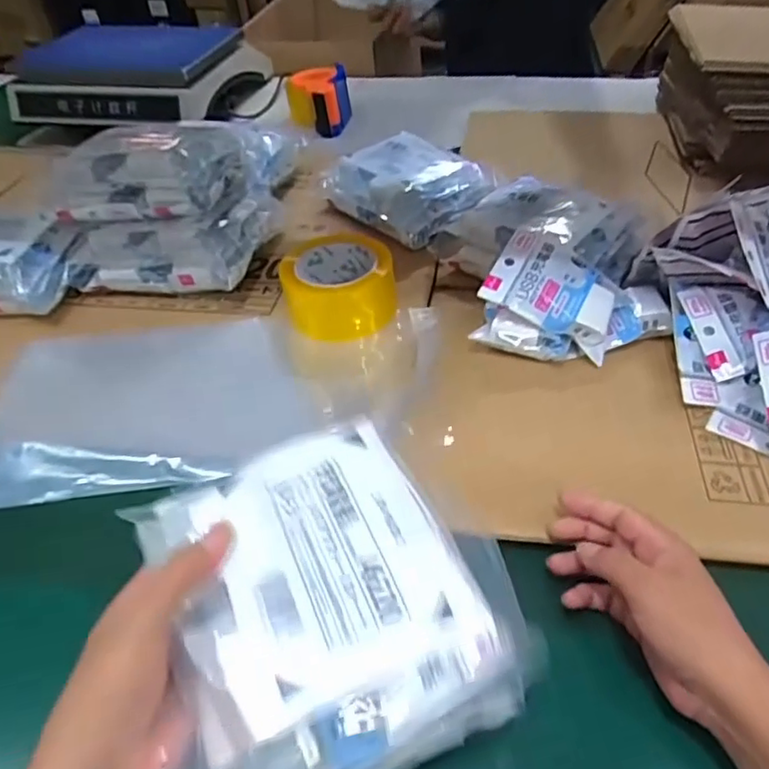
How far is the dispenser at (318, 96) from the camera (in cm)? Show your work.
Endpoints: (323, 66), (323, 137)
Real size ~ 11.9 cm
Size in the image = 137 - 66 = 71 px
Focal length ~ 600 px
Depth = focal length * real size / size in the image = 600 * 11.9 / 71 = 100.6 cm
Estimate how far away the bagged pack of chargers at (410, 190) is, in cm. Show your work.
Endpoints: (324, 181), (496, 185)
Real size ~ 21.2 cm
Size in the image = sqrt((496 - 324)**2 + (185 - 181)**2) = 172 px
Depth = focal length * real size / size in the image = 600 * 21.2 / 172 = 74.0 cm
